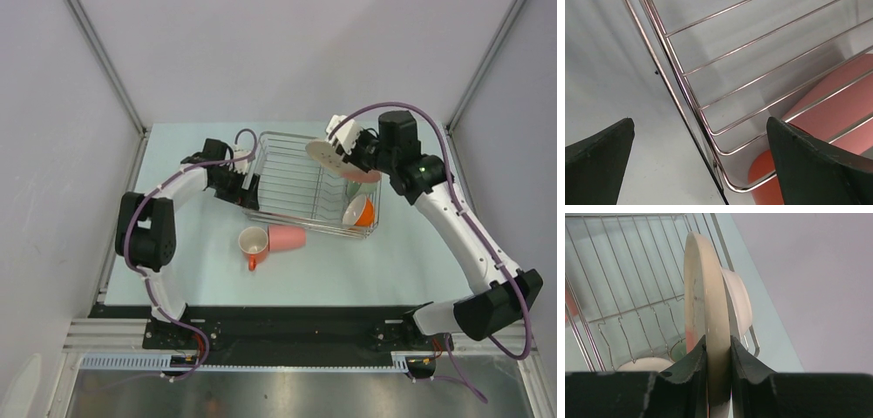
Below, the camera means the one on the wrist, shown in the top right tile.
> how far do the fingers have to go forward to get to the tumbler seen at x=841, y=100
Measure in centimetres.
3.6 centimeters
> Tell me if the tumbler seen at x=841, y=100 is further right than the fingers. True or false?
True
